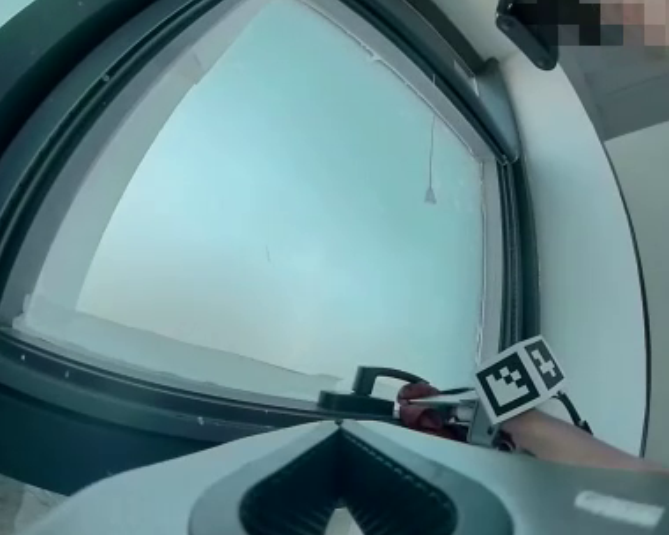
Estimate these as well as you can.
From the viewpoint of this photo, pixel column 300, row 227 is 34.6 centimeters away.
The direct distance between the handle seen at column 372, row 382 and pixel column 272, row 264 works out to 19.7 centimeters.
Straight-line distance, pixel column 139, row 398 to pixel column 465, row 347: 58.3 centimeters.
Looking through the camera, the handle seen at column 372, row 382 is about 32.3 centimeters away.
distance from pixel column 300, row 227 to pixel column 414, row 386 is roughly 27.3 centimeters
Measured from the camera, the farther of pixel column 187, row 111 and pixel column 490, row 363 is pixel column 187, row 111.
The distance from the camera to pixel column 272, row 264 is 31.3 centimeters.
